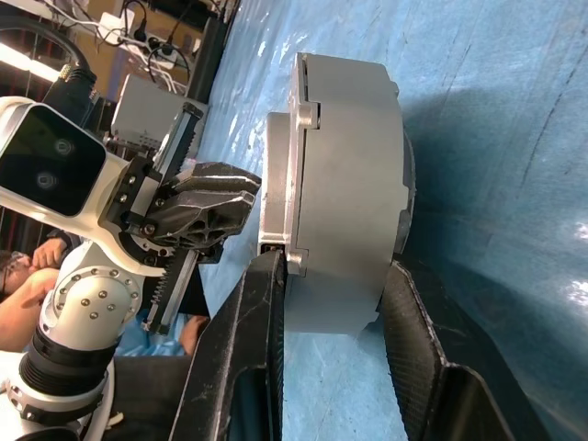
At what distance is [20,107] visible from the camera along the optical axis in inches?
6.15

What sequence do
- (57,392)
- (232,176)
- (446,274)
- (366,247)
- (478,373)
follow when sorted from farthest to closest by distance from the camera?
(57,392) > (232,176) > (446,274) > (366,247) > (478,373)

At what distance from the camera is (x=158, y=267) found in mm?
189

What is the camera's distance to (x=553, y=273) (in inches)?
3.06

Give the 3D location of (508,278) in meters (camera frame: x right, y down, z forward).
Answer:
(0.053, 0.014, 0.087)

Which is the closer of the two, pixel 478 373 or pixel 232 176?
pixel 478 373

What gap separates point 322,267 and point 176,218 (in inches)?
3.94

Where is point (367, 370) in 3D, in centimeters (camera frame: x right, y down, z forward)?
(2.6, 5.1, 12.3)

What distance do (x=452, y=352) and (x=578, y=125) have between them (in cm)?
6.0

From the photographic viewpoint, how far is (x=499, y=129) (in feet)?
0.320

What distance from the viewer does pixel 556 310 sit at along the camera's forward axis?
76mm

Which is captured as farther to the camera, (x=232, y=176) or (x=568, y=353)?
(x=232, y=176)

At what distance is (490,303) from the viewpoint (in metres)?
0.091

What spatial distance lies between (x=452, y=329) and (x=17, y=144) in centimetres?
18.1

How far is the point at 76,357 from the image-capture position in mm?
253

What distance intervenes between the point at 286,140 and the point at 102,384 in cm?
28.4

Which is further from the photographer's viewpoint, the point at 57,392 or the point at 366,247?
the point at 57,392

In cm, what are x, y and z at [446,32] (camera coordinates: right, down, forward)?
(5.5, -6.7, 12.7)

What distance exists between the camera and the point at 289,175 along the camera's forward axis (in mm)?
91

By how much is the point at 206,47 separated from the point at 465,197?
2.588 ft

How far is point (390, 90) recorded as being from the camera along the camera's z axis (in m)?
0.095

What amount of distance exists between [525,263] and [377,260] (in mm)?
35

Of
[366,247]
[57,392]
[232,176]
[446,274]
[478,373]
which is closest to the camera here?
[478,373]
